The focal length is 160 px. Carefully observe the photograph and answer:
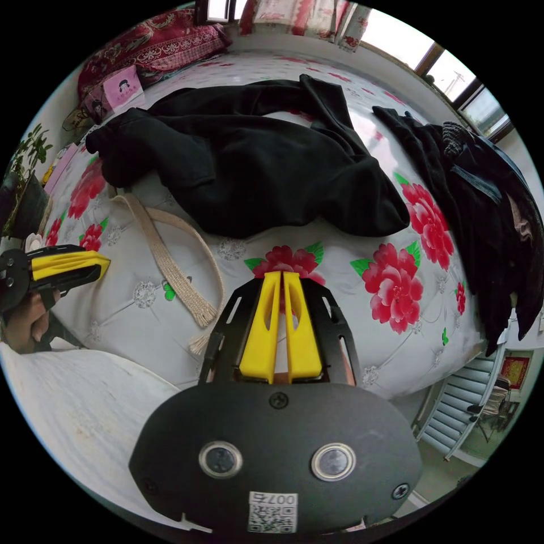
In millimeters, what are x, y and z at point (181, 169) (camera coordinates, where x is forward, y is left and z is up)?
(138, 104, 127)

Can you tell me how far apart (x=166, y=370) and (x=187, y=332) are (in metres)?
0.063

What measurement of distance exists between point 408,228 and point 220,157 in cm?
34.3

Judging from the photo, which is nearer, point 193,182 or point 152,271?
point 193,182

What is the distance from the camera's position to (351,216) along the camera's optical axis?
17.5 centimetres

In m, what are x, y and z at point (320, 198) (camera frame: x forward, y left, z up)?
(0.159, -0.055, 0.091)

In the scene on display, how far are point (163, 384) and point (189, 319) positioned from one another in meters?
0.100

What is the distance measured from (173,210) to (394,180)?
0.429 meters

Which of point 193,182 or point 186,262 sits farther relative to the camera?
point 186,262

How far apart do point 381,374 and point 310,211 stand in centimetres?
24.7

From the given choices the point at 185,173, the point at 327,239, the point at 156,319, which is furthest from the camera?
the point at 327,239

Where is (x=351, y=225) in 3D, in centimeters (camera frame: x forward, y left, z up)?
(18.2, -10.3, 6.9)

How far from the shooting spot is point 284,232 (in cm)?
20.1

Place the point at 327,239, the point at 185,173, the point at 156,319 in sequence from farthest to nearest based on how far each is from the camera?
the point at 327,239 > the point at 156,319 > the point at 185,173

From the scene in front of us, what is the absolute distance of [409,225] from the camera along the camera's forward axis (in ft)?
0.752

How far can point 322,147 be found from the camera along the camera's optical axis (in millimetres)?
169

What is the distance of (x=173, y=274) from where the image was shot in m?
0.176

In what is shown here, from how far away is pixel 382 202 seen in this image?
177mm

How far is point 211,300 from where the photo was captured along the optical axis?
0.571ft

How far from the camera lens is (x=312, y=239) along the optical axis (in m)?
0.203

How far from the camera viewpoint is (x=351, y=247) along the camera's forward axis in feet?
0.682

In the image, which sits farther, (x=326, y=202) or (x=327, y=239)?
(x=327, y=239)

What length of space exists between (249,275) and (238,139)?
20.8 centimetres
